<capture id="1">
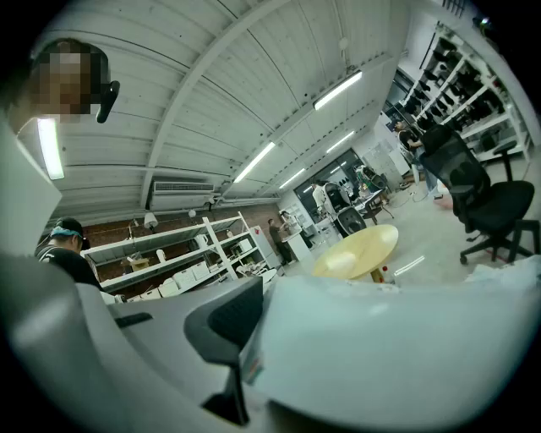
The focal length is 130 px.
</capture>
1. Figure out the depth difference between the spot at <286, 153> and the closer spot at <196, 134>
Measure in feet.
6.5 feet
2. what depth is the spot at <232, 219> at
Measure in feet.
9.4 feet
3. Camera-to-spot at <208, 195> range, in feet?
9.0 feet
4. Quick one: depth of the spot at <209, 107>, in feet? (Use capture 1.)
4.4 feet
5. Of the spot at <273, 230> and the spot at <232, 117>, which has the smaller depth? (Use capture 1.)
The spot at <232, 117>
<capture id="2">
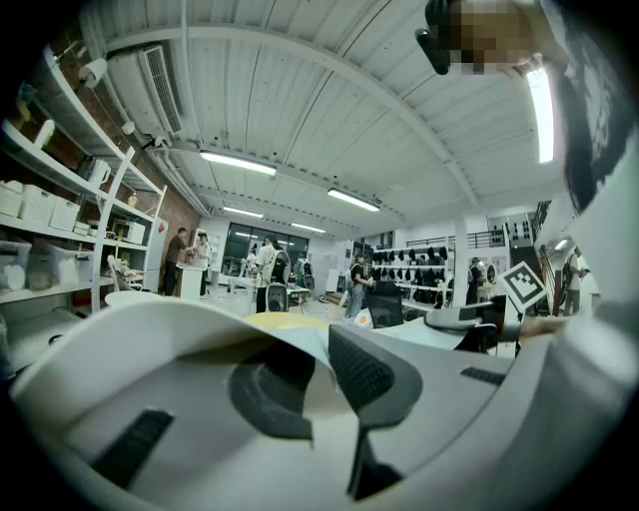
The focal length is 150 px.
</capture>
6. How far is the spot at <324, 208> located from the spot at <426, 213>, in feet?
9.1 feet
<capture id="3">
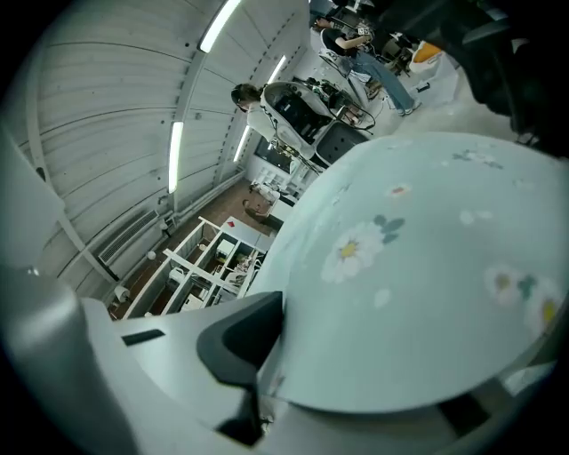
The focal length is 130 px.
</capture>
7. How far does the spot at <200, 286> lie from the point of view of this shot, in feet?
7.0 feet
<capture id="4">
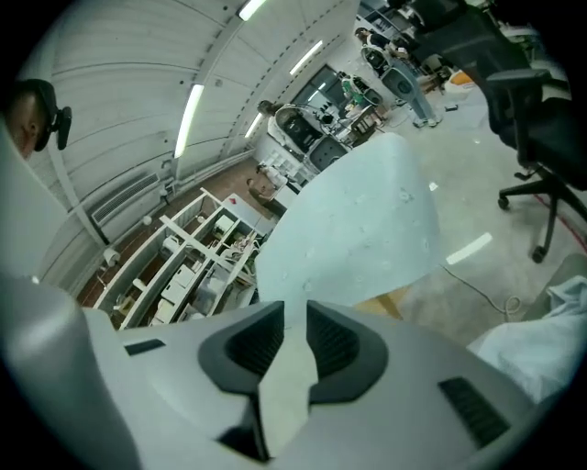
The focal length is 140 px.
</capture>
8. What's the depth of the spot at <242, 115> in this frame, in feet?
9.7 feet
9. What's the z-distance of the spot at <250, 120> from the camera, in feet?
11.4 feet
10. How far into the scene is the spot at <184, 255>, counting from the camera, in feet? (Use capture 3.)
7.4 feet
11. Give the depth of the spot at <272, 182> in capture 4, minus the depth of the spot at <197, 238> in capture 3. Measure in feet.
4.1 feet
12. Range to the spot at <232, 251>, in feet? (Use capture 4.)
6.7 feet
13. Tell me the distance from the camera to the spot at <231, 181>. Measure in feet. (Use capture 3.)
14.8 feet
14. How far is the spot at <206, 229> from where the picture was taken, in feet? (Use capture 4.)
7.7 feet
